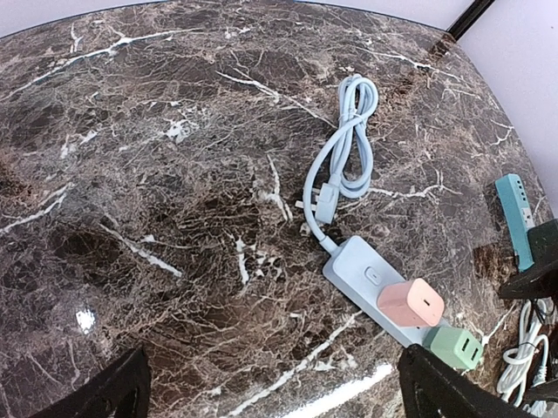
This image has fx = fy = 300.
The z-distance from the camera to the spot at (384,126) is 364 mm.
A string stretched from the spot at (384,126) to the spot at (86,110) would measure 358 mm.
Of the two, the spot at (289,225) and the spot at (434,297), the one nearest the camera is the spot at (434,297).
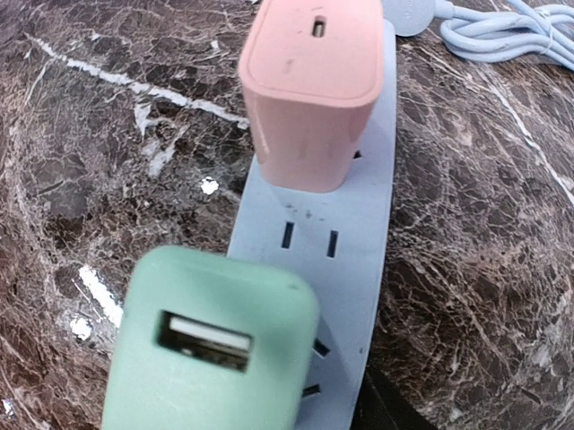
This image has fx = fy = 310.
The z-distance from the camera to the spot at (76,100) is 139 mm.
A string stretched from the spot at (314,173) to the spot at (352,245) would measure 22 mm.
Of the two, the spot at (314,173) and the spot at (420,267), the one nearest the camera is the spot at (314,173).
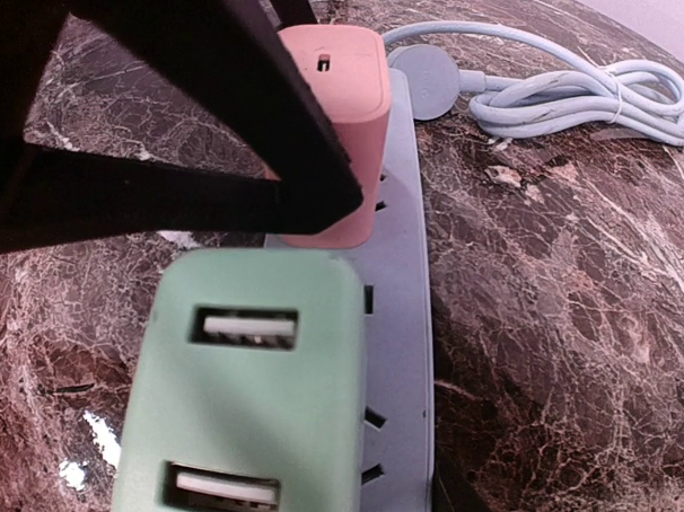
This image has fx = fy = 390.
The z-distance from the camera to the spot at (187,346) is 38 mm.
A string stretched from the spot at (458,149) to the spot at (599,359) would measure 107 mm.
Of the two, the spot at (599,359) and the spot at (458,149), the one nearest the camera is the spot at (599,359).
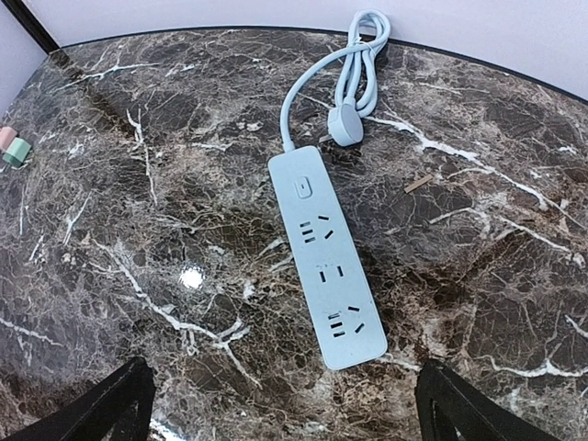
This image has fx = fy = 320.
The z-distance from the camera to the spot at (35,361) is 257 mm.
A string stretched from the spot at (343,411) to the spot at (10,229) would measure 484 mm.
Of the two, the spot at (486,138) and the spot at (146,187), the one nearest the camera is the spot at (486,138).
